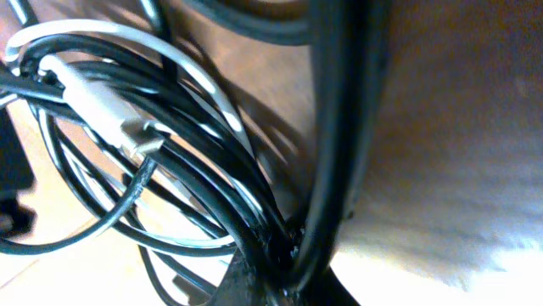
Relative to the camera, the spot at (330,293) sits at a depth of 2.6 in.
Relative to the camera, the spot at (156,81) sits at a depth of 3.8 in.
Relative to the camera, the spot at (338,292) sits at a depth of 2.6 in.
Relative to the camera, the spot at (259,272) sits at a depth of 2.7 in.
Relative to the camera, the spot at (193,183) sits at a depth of 3.6 in.
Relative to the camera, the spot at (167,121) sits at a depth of 3.7 in.
